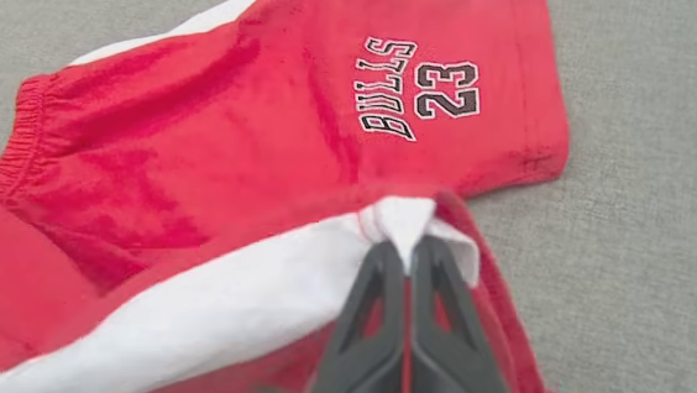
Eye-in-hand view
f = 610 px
How far are the spot at (564,371) and the spot at (677,45) from each other, in cm?

They're about 16.8 centimeters apart.

How far off is the spot at (11,250) from the spot at (456,160), in cm?

About 17.1 centimeters apart.

Can you tell me which is farther away, the spot at (677,45) or the spot at (564,371)?

The spot at (677,45), I'd say.

How far away does the spot at (611,82) sit from the point where this was shot, in cm?

Around 27.6 centimeters.

